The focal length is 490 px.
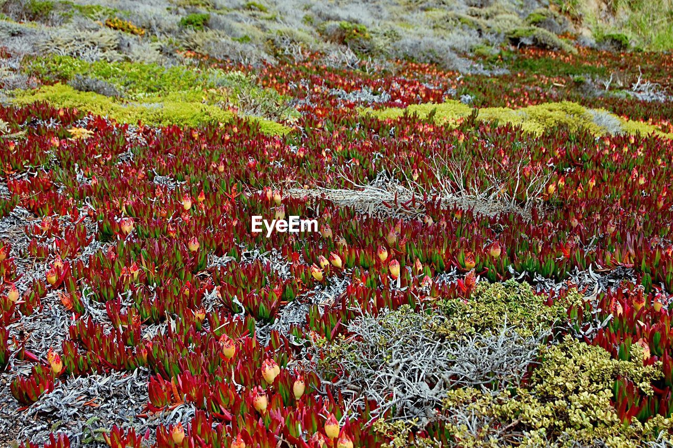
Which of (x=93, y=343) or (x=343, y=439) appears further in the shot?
(x=93, y=343)

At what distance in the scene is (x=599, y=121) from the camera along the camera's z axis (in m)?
8.31

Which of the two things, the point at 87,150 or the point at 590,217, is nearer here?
the point at 590,217

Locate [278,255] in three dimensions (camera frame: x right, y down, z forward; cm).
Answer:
(-42, 23, 359)

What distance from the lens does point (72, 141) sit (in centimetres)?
618

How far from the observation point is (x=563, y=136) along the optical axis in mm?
7008

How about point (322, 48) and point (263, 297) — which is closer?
point (263, 297)

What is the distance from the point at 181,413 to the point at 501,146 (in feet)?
17.3

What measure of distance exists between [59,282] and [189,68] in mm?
8681

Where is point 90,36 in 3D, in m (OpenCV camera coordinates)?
(-5.89, -4.50, 11.73)

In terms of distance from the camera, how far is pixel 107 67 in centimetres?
1020

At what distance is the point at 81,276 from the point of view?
10.7 ft

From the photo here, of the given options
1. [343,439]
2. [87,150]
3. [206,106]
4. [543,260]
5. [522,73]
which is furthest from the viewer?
[522,73]

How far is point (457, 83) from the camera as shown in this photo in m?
12.3

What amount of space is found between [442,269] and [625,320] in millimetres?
1109

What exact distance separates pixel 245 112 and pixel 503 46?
1554 centimetres

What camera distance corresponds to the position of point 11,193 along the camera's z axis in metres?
4.55

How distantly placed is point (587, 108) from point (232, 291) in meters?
8.84

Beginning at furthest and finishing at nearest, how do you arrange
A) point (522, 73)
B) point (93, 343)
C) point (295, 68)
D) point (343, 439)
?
1. point (522, 73)
2. point (295, 68)
3. point (93, 343)
4. point (343, 439)

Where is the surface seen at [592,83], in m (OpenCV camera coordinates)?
(7.33, -4.02, 14.01)

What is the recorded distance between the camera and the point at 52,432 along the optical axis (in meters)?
2.17

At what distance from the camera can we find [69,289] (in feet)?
10.1

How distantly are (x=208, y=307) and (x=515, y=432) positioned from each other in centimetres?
187
